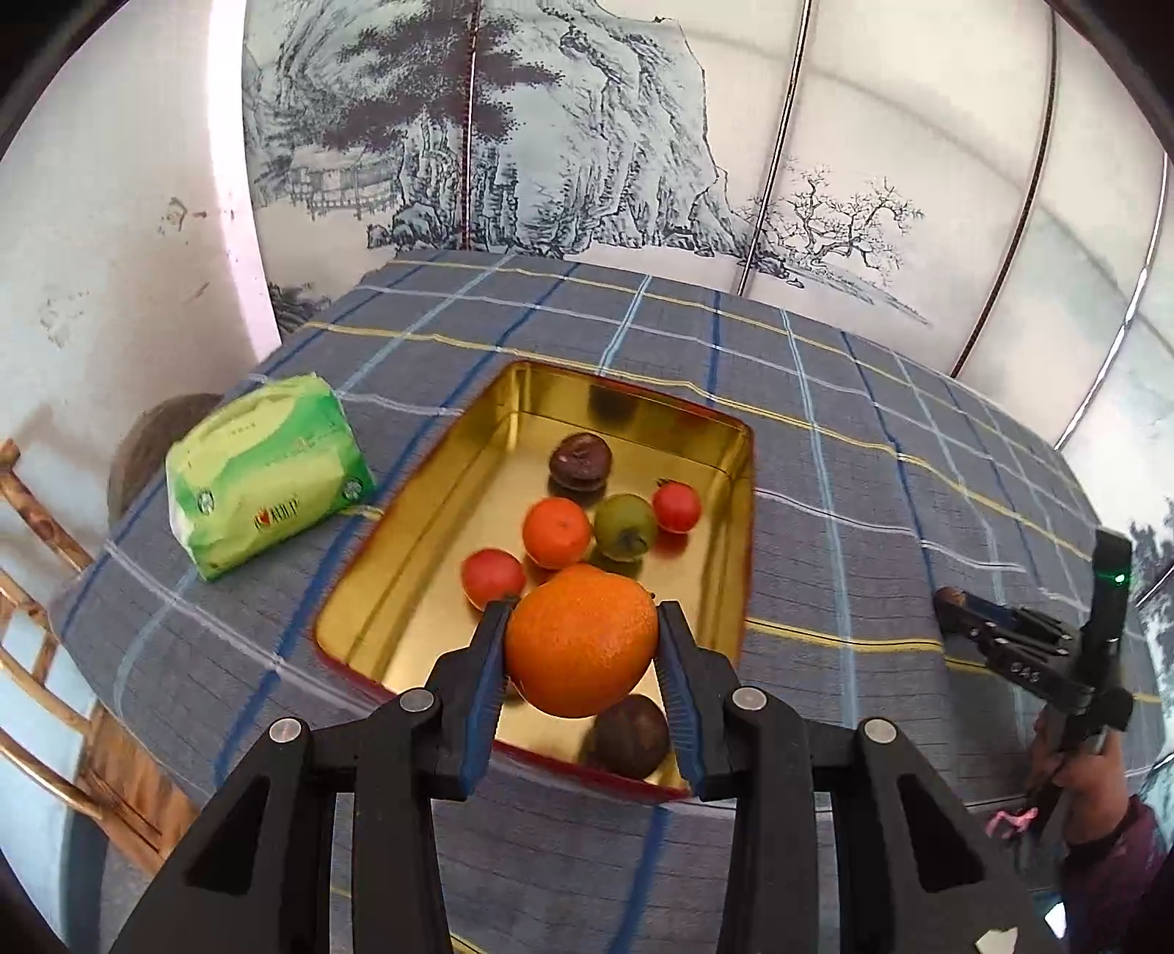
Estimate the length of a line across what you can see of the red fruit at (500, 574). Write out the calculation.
Physical size ≈ 3.2 cm
Edges: (462, 584), (523, 569)
Apparent size = √((523 − 462)² + (584 − 569)²) = 63 px
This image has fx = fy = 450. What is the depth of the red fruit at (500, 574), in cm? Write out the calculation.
Depth = focal length × physical size / apparent size = 450 × 3.2 / 63 = 22.9 cm
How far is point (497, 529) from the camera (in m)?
0.271
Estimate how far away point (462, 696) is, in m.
0.076
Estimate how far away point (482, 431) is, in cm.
29.7
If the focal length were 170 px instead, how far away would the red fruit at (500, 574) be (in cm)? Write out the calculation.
Depth = focal length × physical size / apparent size = 170 × 3.2 / 63 = 8.6 cm
